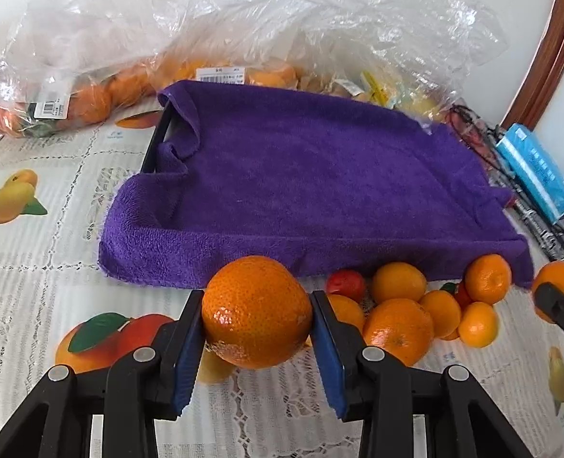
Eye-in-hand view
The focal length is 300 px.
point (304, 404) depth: 13.9 centimeters
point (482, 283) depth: 18.8 centimeters
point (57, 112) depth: 20.6 centimeters
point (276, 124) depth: 30.0 centimeters
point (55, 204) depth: 18.2 centimeters
